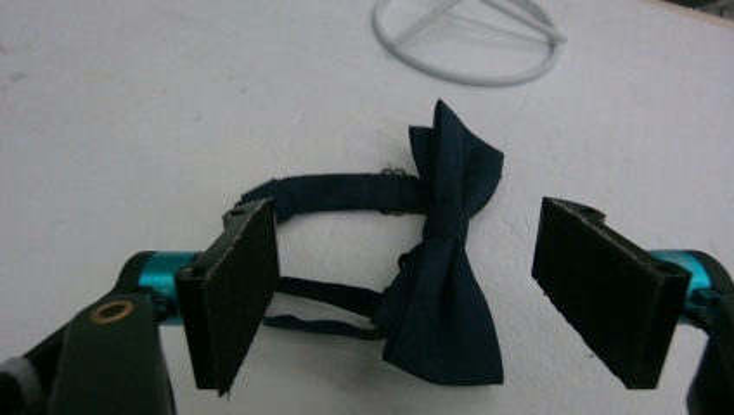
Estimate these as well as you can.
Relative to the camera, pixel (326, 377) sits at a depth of 0.14 meters.
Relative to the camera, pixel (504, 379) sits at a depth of 0.14 meters.
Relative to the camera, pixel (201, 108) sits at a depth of 0.21 meters.
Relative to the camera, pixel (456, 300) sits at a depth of 0.14 meters.
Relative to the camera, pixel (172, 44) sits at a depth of 0.24 meters.
